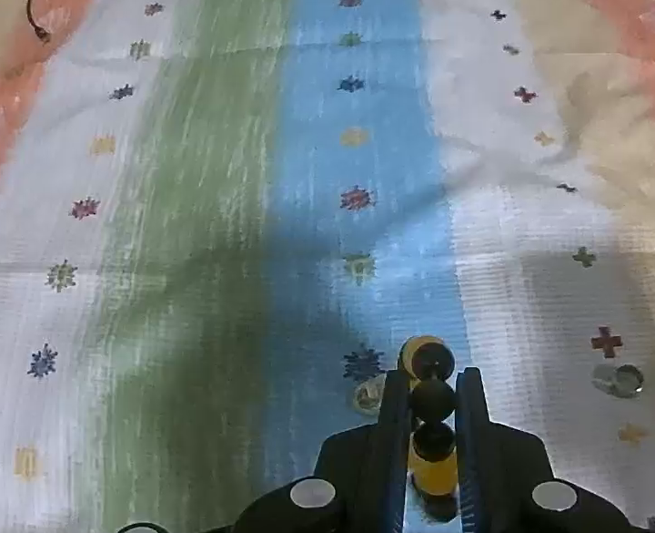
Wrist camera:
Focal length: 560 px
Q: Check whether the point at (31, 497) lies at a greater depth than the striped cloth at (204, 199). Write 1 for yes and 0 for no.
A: 0
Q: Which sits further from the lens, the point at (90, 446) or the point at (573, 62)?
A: the point at (573, 62)
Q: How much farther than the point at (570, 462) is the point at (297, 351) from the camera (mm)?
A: around 44 mm
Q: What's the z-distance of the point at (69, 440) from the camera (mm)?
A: around 272 mm
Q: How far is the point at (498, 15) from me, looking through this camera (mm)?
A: around 486 mm
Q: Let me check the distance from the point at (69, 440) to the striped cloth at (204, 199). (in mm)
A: around 175 mm
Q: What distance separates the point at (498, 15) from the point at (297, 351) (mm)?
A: around 386 mm
